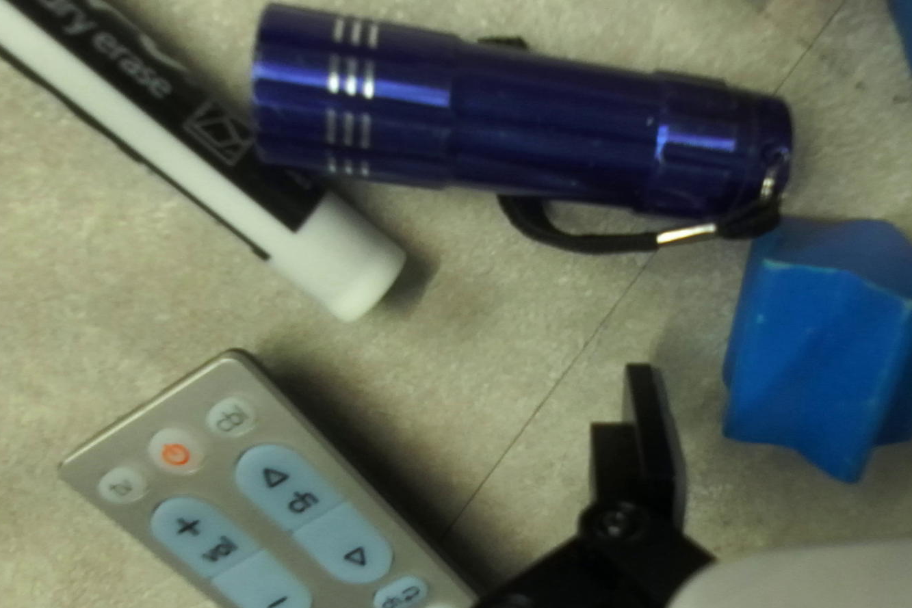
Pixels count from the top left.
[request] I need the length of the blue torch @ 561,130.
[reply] 8.5 centimetres
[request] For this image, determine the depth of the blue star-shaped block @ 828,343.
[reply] 13.2 centimetres
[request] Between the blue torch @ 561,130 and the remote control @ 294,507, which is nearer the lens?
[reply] the blue torch
